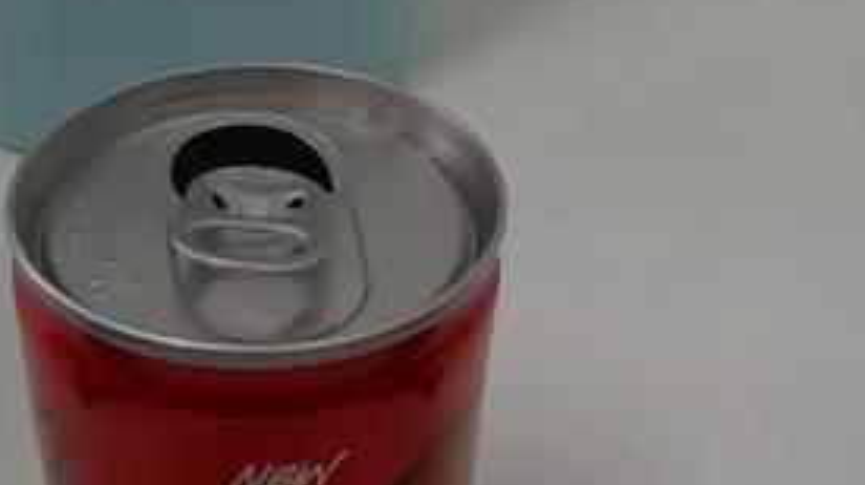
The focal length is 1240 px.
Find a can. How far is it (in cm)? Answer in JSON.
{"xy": [253, 373], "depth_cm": 11.4}
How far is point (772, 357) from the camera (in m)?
0.258
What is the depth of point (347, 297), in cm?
12.2
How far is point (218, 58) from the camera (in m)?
0.299
